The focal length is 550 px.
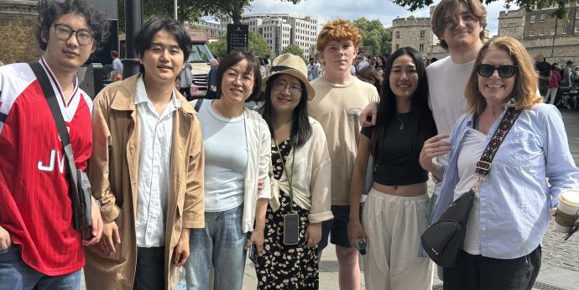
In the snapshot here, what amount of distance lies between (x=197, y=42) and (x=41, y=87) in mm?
19875

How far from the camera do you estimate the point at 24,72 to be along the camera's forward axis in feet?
6.89

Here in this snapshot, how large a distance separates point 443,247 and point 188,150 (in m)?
1.26

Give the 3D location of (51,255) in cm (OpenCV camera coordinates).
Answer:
(-95, 44, 214)

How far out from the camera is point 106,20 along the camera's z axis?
7.79ft

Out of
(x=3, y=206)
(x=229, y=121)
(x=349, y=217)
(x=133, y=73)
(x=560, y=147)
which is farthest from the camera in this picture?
(x=133, y=73)

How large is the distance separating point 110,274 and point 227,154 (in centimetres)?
83

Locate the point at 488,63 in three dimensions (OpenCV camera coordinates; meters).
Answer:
(0.89, -0.36, 2.57)

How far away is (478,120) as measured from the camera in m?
2.72

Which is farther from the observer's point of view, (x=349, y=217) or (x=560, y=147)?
(x=349, y=217)

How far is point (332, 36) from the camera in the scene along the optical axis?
11.4 feet

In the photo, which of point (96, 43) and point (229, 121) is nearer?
point (96, 43)

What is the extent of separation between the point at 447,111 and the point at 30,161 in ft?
7.17

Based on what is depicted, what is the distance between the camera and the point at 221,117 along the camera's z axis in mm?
2934

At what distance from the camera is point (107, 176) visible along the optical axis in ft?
8.03

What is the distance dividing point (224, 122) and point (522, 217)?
58.6 inches

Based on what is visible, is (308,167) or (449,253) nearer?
(449,253)

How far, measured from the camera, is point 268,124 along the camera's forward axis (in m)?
3.25

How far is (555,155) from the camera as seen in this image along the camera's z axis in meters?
2.48

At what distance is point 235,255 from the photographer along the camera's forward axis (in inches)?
115

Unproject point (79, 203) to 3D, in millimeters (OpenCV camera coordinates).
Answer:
(-863, 241, 2203)

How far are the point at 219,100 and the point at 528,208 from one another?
1595 mm

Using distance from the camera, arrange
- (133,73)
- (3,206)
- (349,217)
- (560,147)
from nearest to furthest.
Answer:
1. (3,206)
2. (560,147)
3. (349,217)
4. (133,73)
